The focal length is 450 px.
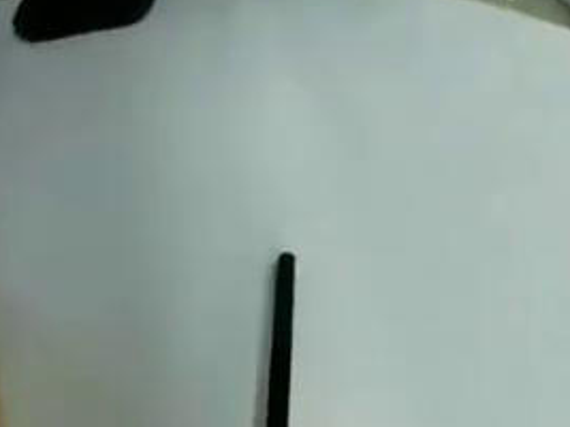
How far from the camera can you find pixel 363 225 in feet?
0.60

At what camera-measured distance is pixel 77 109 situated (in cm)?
21.1

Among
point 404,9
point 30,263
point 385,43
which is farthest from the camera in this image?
point 404,9

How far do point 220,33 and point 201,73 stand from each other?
5.0cm

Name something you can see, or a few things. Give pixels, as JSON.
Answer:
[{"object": "cable", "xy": [278, 370]}]

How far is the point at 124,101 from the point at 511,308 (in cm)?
20.5

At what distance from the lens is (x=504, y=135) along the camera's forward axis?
0.24 metres

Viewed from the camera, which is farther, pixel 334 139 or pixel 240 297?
pixel 334 139

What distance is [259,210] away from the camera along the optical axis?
0.18m

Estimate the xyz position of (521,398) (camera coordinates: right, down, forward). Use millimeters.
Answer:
(90, 65, 142)

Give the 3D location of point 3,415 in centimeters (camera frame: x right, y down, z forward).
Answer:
(-9.2, 6.3, 11.5)

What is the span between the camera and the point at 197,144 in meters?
0.20

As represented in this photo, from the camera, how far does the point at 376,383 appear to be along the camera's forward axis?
0.462 feet

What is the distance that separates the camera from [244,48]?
0.853 ft

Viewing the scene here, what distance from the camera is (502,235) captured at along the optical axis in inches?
7.55

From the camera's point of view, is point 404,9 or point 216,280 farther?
point 404,9

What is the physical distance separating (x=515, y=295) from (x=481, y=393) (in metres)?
0.05

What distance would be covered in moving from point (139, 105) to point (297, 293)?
12.7cm
